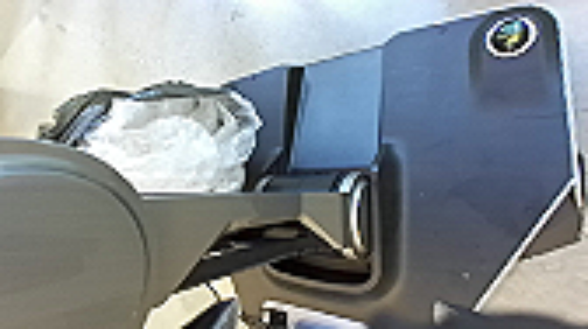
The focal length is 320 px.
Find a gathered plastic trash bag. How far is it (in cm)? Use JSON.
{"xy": [169, 131], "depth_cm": 37.8}
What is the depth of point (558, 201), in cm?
35.3
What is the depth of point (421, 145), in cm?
43.1
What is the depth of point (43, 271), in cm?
15.5
